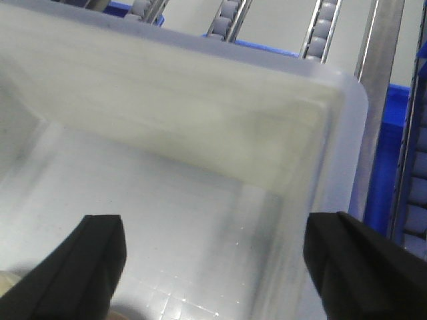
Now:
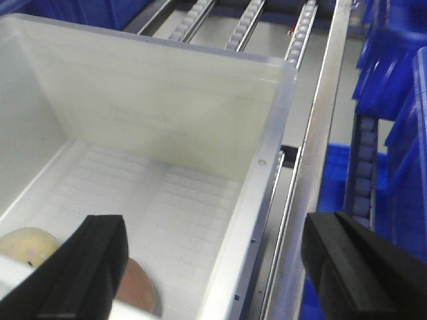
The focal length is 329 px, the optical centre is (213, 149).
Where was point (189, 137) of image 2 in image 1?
[189, 140]
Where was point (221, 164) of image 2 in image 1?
[233, 169]
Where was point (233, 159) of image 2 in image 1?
[250, 168]
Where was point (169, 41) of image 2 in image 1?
[145, 27]
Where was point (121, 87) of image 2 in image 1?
[87, 78]
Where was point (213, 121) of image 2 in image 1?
[221, 131]
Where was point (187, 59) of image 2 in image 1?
[176, 59]
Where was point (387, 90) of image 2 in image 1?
out of view
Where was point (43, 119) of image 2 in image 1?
out of view
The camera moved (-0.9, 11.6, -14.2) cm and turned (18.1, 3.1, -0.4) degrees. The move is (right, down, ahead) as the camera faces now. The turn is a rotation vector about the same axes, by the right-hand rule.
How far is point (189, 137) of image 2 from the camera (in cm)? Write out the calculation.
In image 1: (189, 140)
Lens distortion: small
Without the rotation = (189, 140) rotated by (-18.1, -3.1, 0.4) degrees = (169, 247)
Parallax in y = 247 − 137 = 110 px
Pixels from centre = 247 − 149 = 98 px
Depth = (focal length × move down − pixels from centre × move ahead) ÷ parallax = (329 × 11.6 − 98 × (-14.2)) ÷ 110 = (3816.4 − (-1391.6)) ÷ 110 = 5208 ÷ 110 = 47.3 cm
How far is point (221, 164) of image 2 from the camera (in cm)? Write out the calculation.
In image 1: (233, 169)
Lens distortion: small
Without the rotation = (233, 169) rotated by (-18.1, -3.1, 0.4) degrees = (215, 279)
Parallax in y = 279 − 164 = 115 px
Pixels from centre = 279 − 149 = 130 px
Depth = (focal length × move down − pixels from centre × move ahead) ÷ parallax = (329 × 11.6 − 130 × (-14.2)) ÷ 115 = (3816.4 − (-1846)) ÷ 115 = 5662.4 ÷ 115 = 49.2 cm
